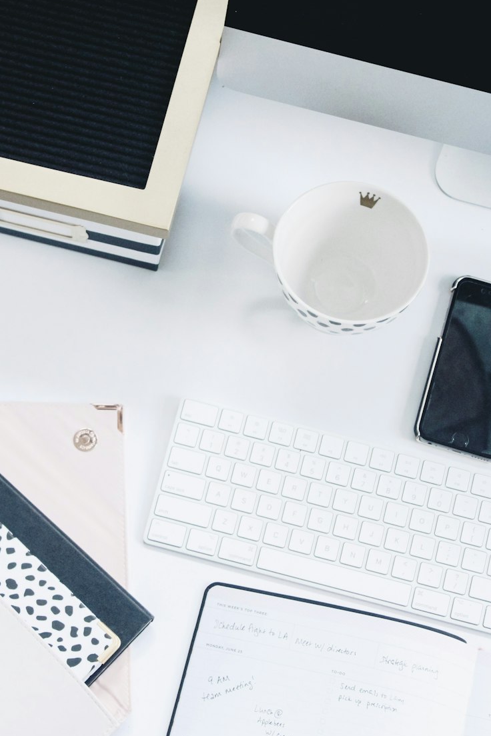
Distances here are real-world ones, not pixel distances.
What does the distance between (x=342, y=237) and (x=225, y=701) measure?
34cm

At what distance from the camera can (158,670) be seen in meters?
0.61

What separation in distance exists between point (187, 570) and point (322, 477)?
0.12 meters

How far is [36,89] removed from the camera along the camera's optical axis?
1.97 feet

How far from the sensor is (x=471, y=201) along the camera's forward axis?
714mm

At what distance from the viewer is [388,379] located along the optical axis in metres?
0.68

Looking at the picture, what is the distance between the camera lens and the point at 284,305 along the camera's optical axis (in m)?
0.69

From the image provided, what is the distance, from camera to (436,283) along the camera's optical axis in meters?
0.70

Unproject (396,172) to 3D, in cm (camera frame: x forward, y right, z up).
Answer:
(72, 13, 16)

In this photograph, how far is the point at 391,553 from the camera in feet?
2.08

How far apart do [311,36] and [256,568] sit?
0.36m

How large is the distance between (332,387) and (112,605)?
23cm

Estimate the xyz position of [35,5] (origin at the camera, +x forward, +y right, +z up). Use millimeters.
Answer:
(611, -150, 259)

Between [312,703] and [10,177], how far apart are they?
1.34 feet

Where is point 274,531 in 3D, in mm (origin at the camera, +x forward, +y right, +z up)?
(631, 21, -117)

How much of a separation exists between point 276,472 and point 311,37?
0.99ft

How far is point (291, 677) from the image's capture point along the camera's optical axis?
604 millimetres

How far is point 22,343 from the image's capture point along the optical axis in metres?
0.66
